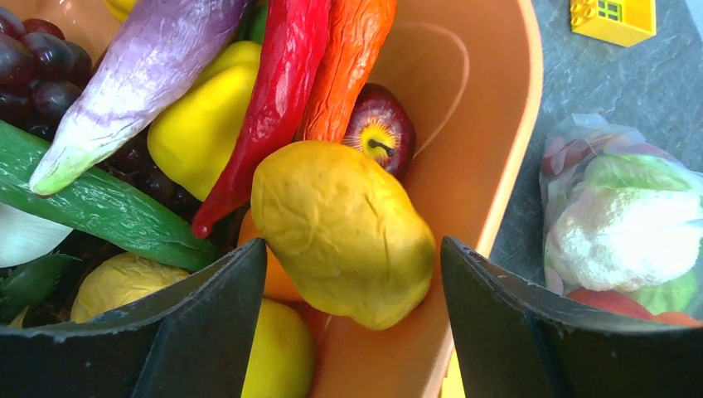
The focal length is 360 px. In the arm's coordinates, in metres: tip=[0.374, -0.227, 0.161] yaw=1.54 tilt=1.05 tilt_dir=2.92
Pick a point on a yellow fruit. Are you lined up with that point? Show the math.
Yellow fruit: pixel (345, 231)
Spot straight below the gripper: (352, 244)
Error right in the image ≈ -0.007 m
Error up in the image ≈ 0.005 m
Image right, in the arm's axes = (cos(yaw), sin(yaw)) = (cos(1.54), sin(1.54)) = (0.031, 1.000)
Image up, in the arm's axes = (-sin(yaw), cos(yaw)) = (-1.000, 0.031)
Move = error right × image right + error up × image up = -0.007 × (0.031, 1.000) + 0.005 × (-1.000, 0.031) = (-0.005, -0.007) m
Target = tip + move = (0.374, -0.227) + (-0.005, -0.007) = (0.369, -0.234) m
Distance to move = √((-0.005)² + (-0.007)²) = 0.009 m
Lined up (within 0.02 m)? 0.009 < 0.02, so yes
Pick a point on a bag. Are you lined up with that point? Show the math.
Bag: pixel (621, 192)
Spot straight below the gripper: (352, 244)
Error right in the image ≈ 0.188 m
Error up in the image ≈ 0.032 m
Image right, in the arm's axes = (cos(yaw), sin(yaw)) = (cos(1.54), sin(1.54)) = (0.031, 1.000)
Image up, in the arm's axes = (-sin(yaw), cos(yaw)) = (-1.000, 0.031)
Move = error right × image right + error up × image up = 0.188 × (0.031, 1.000) + 0.032 × (-1.000, 0.031) = (-0.026, 0.189) m
Target = tip + move = (0.374, -0.227) + (-0.026, 0.189) = (0.348, -0.038) m
Distance to move = √((-0.026)² + 0.189²) = 0.191 m
Lined up (within 0.02 m)? 0.191 ≥ 0.02, so no
